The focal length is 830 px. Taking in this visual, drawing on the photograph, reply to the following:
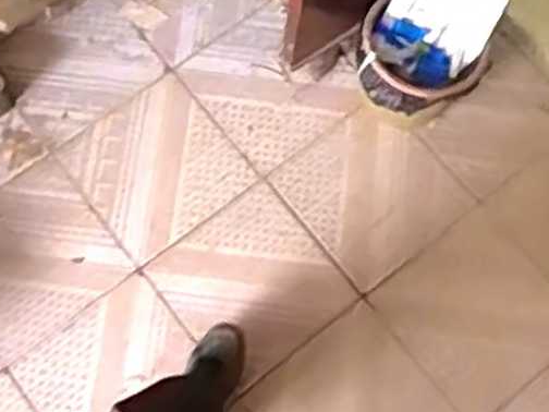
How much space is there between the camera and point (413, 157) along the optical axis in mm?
1650

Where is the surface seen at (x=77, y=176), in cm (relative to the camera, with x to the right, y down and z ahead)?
(-39.0, -5.9, 162.0)

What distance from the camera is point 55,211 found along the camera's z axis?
1597 mm

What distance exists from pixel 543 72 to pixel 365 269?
55.6cm

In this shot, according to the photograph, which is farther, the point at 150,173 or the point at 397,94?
the point at 150,173

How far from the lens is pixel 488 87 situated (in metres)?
1.71

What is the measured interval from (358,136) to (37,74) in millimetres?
664

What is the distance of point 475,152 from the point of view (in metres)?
1.67

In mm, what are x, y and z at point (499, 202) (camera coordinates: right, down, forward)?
(436, -9, 1658)

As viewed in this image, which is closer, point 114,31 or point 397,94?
point 397,94

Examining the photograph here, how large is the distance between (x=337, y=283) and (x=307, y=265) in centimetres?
6.5

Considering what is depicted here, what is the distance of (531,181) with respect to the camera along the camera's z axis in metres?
1.67

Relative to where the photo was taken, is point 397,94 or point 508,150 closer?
point 397,94

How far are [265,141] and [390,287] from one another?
1.215ft

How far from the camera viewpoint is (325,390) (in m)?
1.56

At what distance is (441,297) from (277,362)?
33.4 cm

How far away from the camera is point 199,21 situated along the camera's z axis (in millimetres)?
1709

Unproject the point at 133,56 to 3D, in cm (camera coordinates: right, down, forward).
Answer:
(-29.1, -30.9, 168.0)

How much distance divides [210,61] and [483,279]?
0.68 meters

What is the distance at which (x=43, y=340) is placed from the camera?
1.54 metres

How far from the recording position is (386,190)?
163.3 centimetres
